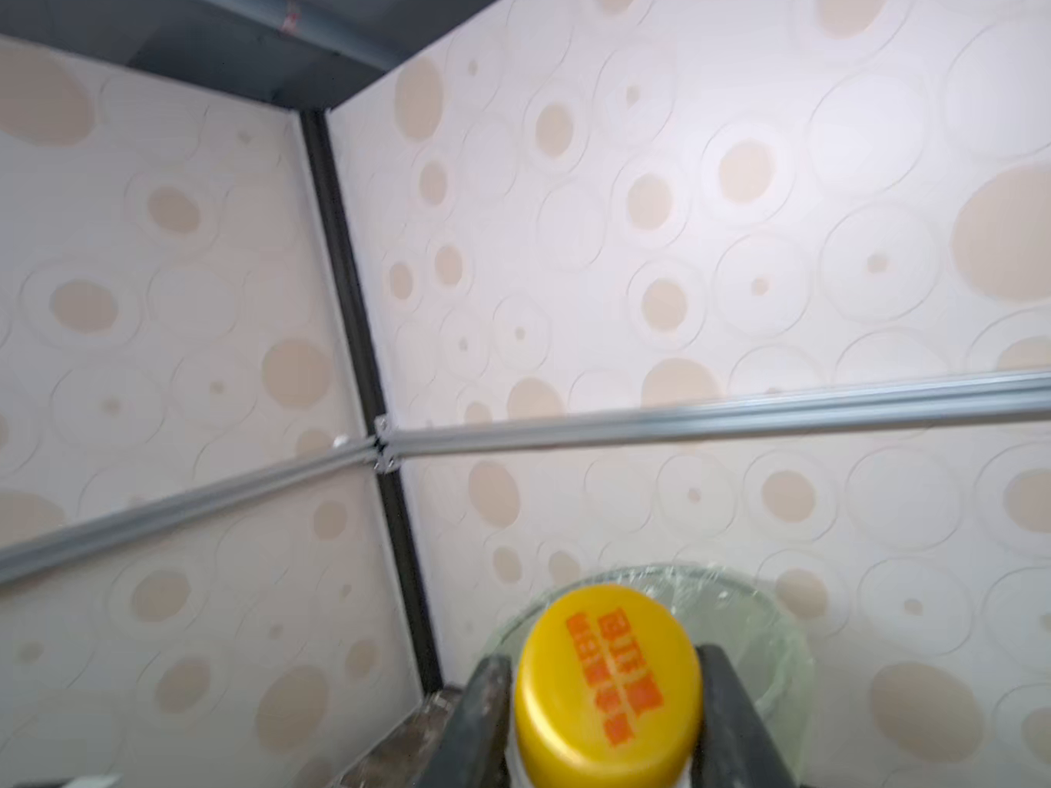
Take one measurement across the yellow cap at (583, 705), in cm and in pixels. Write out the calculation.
Real size ≈ 2.8 cm
Edges: (514, 705), (701, 705)
Size in the image = 701 - 514 = 187 px
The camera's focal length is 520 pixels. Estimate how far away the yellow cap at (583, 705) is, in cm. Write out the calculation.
Depth = focal length × real size / size in the image = 520 × 2.8 / 187 = 7.8 cm
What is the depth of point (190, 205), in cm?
70.0
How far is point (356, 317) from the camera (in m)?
0.867
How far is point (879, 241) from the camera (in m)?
0.493
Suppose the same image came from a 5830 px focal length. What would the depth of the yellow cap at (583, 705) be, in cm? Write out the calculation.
Depth = focal length × real size / size in the image = 5830 × 2.8 / 187 = 87.3 cm
